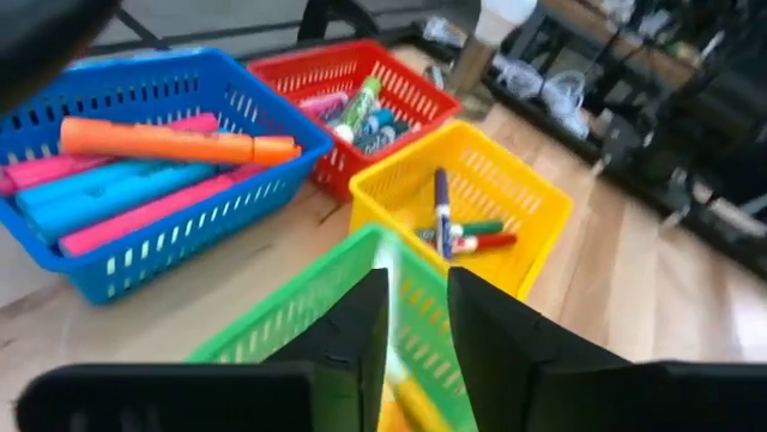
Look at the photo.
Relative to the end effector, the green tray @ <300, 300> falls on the left.
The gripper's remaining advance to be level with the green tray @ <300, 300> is 5.2 cm.
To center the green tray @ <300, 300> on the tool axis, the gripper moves 4.8 cm to the left and 3.7 cm down.
